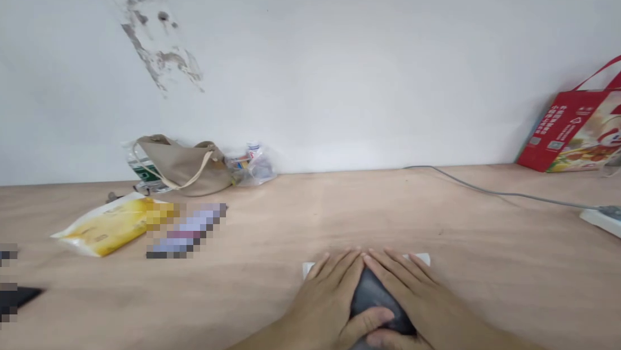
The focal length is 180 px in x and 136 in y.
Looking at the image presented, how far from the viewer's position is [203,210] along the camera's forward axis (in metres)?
0.466

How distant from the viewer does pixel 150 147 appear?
1.595 feet

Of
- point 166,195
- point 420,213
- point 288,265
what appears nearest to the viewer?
point 288,265

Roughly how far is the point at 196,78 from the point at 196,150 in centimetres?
27.2

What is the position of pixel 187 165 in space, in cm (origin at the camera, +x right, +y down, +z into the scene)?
(-30.9, -3.5, 49.3)

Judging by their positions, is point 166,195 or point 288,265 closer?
point 288,265

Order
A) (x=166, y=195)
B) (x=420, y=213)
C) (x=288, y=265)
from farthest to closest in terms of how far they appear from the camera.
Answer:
(x=166, y=195) → (x=420, y=213) → (x=288, y=265)

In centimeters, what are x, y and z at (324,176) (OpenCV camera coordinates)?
(4.8, 0.4, 59.8)

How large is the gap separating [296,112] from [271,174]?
0.925 feet

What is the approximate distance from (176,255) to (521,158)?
96.8 cm

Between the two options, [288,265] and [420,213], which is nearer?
[288,265]

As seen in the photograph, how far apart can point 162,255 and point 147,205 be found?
0.169 meters

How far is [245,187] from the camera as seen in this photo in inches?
23.02

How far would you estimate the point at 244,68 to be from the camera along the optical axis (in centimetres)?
52.5

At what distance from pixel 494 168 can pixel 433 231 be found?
417 millimetres

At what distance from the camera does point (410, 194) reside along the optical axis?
0.438 m

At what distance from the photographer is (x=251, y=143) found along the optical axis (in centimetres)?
56.4

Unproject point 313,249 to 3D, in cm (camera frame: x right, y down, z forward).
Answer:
(0.7, 17.5, 32.8)

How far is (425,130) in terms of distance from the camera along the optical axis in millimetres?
536

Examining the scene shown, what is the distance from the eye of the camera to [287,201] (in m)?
0.483

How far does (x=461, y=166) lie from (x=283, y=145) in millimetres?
598

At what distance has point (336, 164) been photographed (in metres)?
0.612
